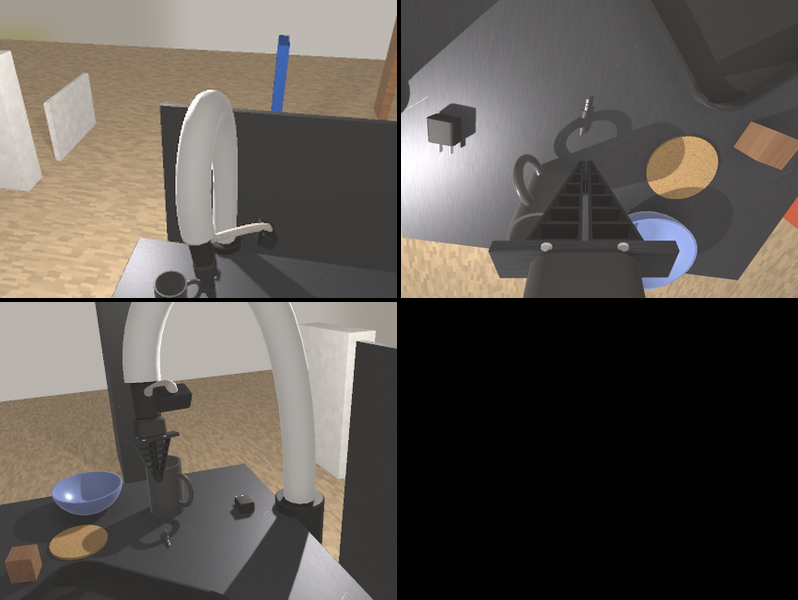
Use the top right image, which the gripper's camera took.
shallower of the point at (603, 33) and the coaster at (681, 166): The point at (603, 33).
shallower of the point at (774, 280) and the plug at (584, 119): The plug at (584, 119).
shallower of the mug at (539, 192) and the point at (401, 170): The mug at (539, 192).
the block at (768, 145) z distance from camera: 24 cm.
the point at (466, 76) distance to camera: 22 cm.
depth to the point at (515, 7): 20 cm.
